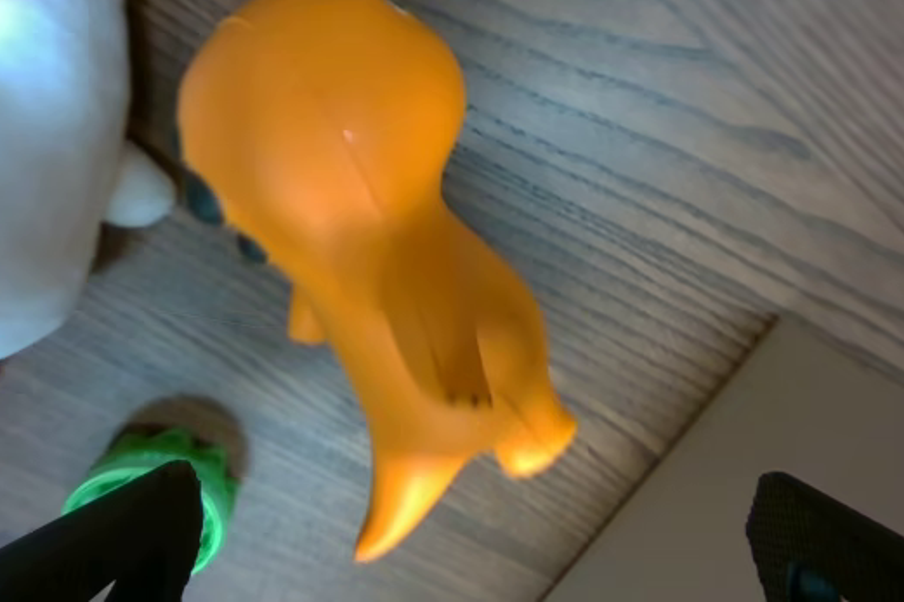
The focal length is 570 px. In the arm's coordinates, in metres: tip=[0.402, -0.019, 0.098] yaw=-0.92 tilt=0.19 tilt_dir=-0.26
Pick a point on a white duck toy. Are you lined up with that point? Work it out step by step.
White duck toy: at (35, 174)
Where the gripper would land: (450, 379)
Offset right in the picture ≈ -0.092 m
Offset up in the picture ≈ 0.045 m
Picture right, in the arm's axes = (cos(yaw), sin(yaw)) = (cos(-0.92), sin(-0.92)) = (0.606, -0.796)
Picture up, in the arm's axes = (-sin(yaw), cos(yaw)) = (0.796, 0.606)
Move = offset right × picture right + offset up × picture up = -0.092 × (0.606, -0.796) + 0.045 × (0.796, 0.606) = (-0.020, 0.101) m
Goal = tip + move = (0.402, -0.019) + (-0.020, 0.101) = (0.382, 0.082) m
Length of the move = √((-0.020)² + 0.101²) = 0.103 m
Lined up (within 0.02 m)? 0.103 ≥ 0.02, so no
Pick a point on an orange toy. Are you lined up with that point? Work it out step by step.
Orange toy: at (325, 96)
Where the gripper would land: (450, 379)
Offset right in the picture ≈ -0.024 m
Offset up in the picture ≈ 0.062 m
Picture right, in the arm's axes = (cos(yaw), sin(yaw)) = (cos(-0.92), sin(-0.92)) = (0.606, -0.796)
Picture up, in the arm's axes = (-sin(yaw), cos(yaw)) = (0.796, 0.606)
Move = offset right × picture right + offset up × picture up = -0.024 × (0.606, -0.796) + 0.062 × (0.796, 0.606) = (0.035, 0.057) m
Goal = tip + move = (0.402, -0.019) + (0.035, 0.057) = (0.437, 0.038) m
Length of the move = √(0.035² + 0.057²) = 0.067 m
Lined up (within 0.02 m)? 0.067 ≥ 0.02, so no
